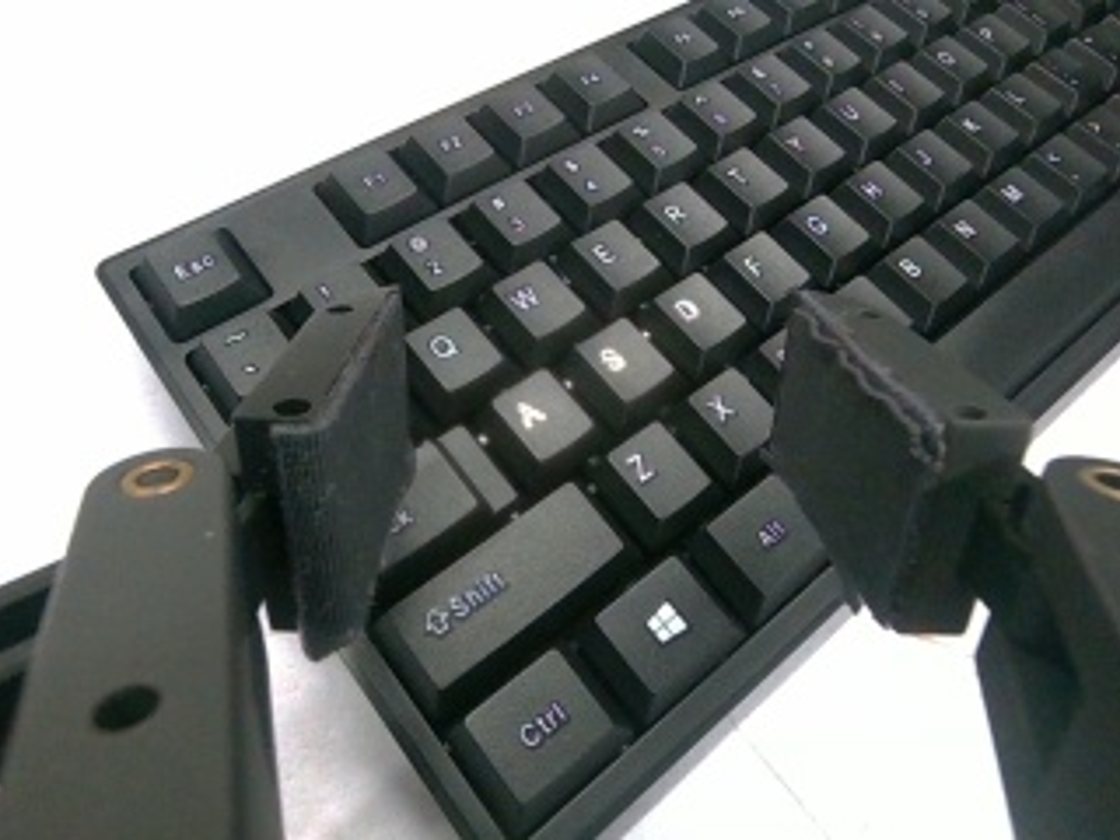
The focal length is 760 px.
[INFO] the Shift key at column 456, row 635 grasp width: 1.6 centimeters
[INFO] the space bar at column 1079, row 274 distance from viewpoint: 16.0 centimeters
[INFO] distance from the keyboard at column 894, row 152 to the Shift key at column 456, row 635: 14.2 centimeters
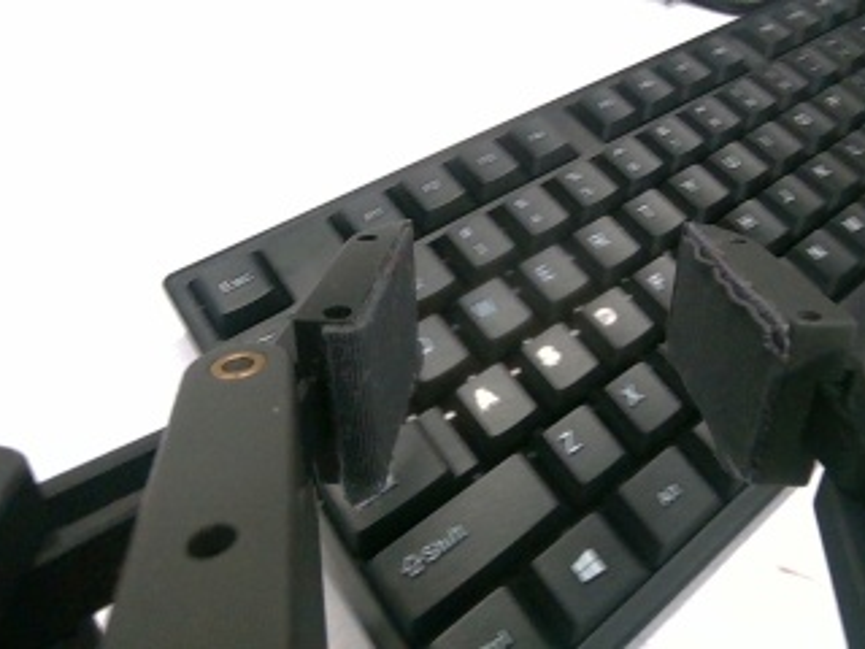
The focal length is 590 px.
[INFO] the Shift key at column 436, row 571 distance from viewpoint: 11.2 centimeters
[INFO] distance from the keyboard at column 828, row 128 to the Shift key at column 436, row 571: 18.3 centimeters
